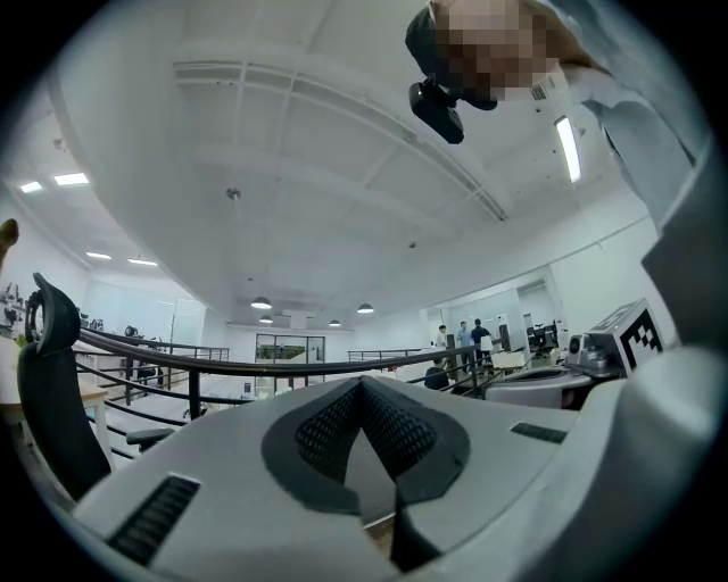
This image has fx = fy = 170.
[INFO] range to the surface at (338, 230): 3624 millimetres
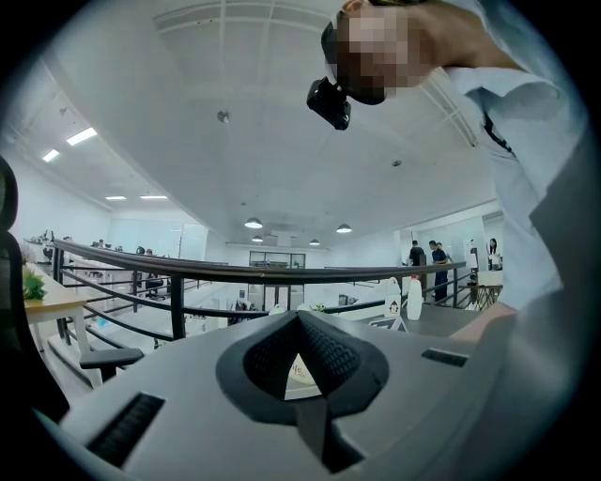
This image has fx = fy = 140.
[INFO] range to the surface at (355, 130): 2296 millimetres
